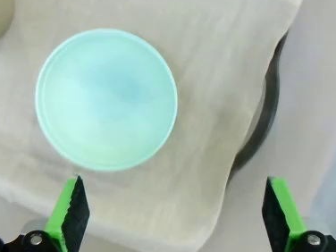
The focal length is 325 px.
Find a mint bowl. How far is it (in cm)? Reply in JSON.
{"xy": [104, 98], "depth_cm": 27.0}
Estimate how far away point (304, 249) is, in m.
0.091
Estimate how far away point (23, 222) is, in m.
0.321
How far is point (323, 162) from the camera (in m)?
0.329
